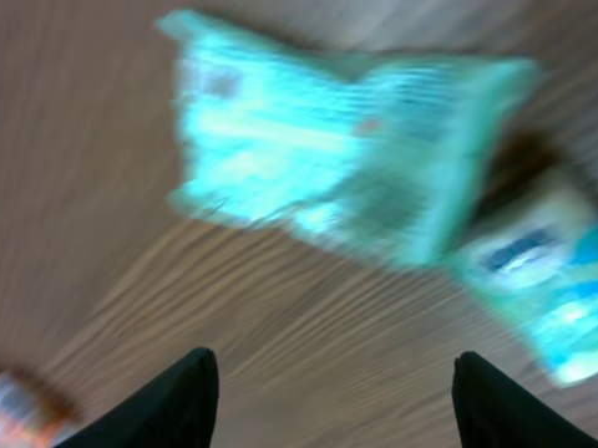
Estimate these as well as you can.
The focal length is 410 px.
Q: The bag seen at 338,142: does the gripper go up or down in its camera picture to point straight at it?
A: up
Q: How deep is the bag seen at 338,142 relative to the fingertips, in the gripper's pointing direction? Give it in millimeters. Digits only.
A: 71
